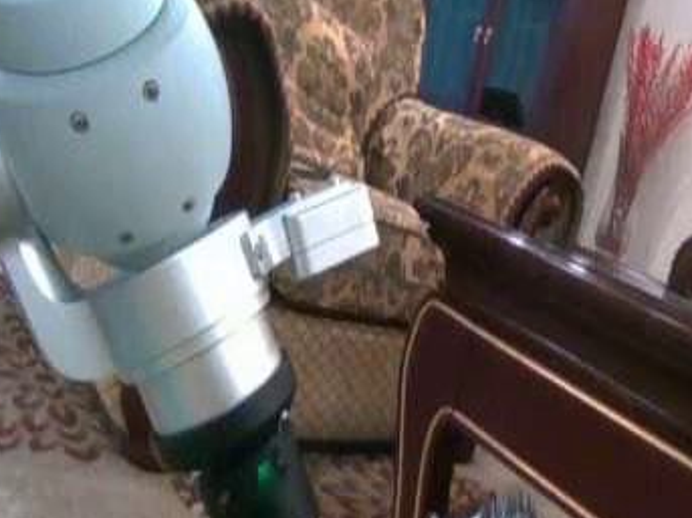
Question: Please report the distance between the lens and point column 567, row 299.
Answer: ~71.3 centimeters

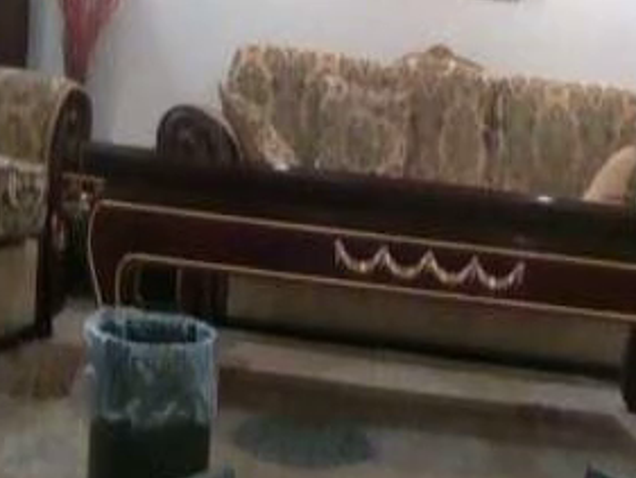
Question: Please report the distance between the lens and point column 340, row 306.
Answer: ~282.0 centimeters

